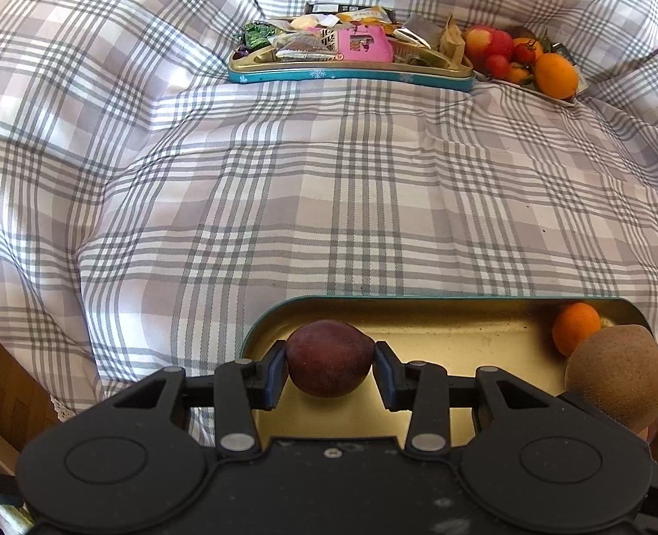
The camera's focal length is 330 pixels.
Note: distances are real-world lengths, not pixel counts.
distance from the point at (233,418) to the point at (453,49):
423 millimetres
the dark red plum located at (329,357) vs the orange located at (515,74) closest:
the dark red plum
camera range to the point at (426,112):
304 millimetres
